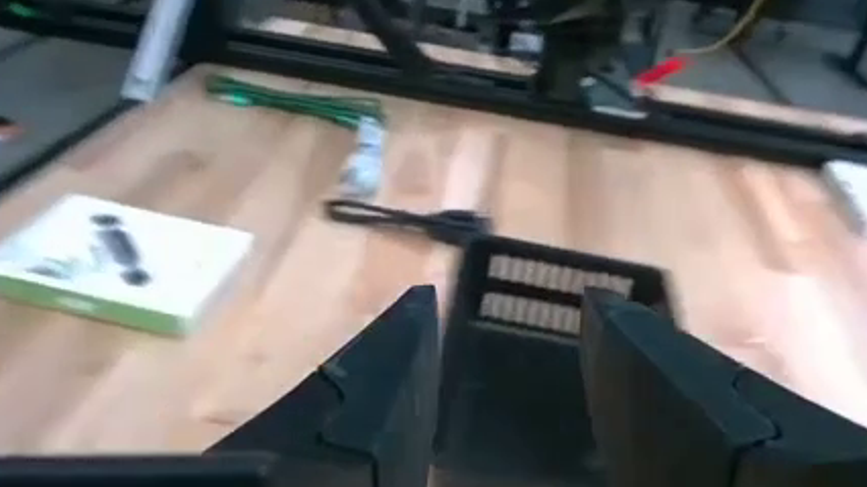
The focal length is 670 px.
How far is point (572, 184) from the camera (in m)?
0.548
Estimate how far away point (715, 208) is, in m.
0.547
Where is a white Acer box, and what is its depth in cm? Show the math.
Location: (129, 265)
Edges: (6, 239), (224, 287)
Size in pixels = √((224 - 6)² + (287 - 239)²) = 223 px
Real size ≈ 12.2 cm
Distance = focal length · real size / size in pixels = 670 · 12.2 / 223 = 36.7 cm
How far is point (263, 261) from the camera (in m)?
0.402
